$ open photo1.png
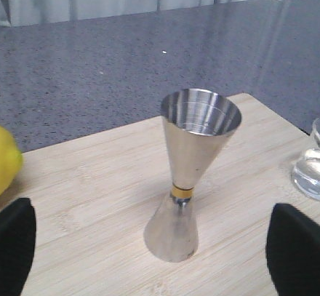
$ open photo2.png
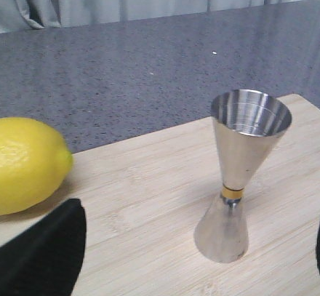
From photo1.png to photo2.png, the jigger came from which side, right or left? Left.
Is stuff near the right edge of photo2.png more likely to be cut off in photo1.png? No.
